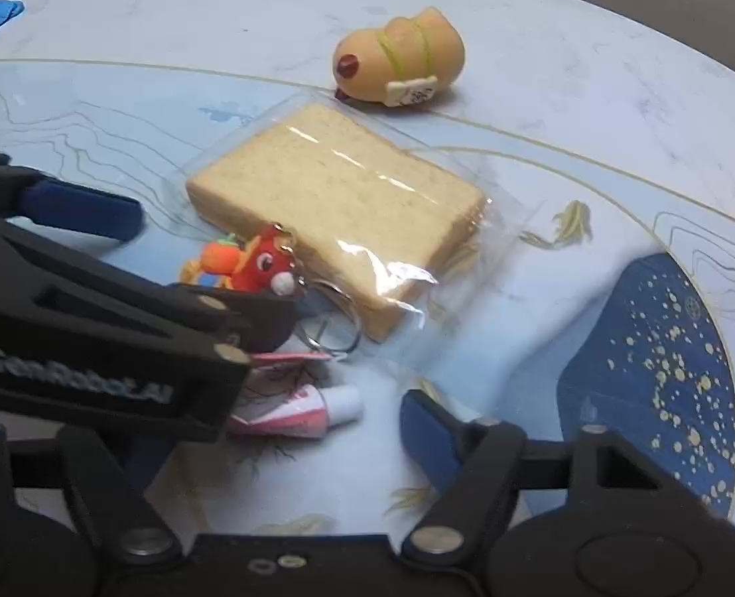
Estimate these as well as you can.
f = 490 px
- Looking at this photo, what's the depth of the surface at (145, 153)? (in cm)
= 23.9
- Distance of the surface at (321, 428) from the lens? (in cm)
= 15.8
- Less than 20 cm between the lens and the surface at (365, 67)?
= No
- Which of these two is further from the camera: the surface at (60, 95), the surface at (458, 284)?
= surface at (60, 95)
